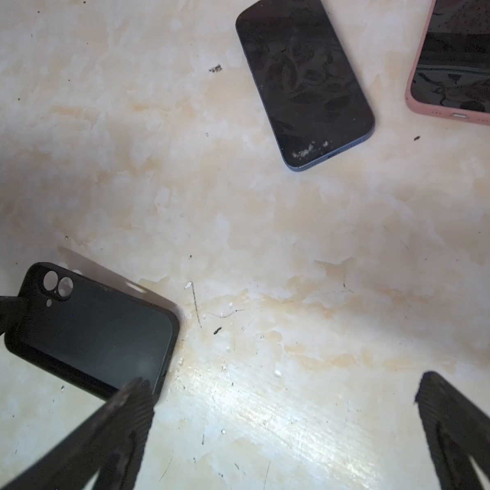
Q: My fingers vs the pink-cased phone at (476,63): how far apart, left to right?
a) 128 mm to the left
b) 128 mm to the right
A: b) 128 mm to the right
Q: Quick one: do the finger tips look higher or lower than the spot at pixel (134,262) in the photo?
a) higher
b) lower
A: b) lower
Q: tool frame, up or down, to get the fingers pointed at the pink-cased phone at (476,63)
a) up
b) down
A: a) up
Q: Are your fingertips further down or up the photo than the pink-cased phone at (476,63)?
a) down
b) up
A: a) down
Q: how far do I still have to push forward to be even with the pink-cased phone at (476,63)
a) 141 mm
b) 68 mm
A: a) 141 mm
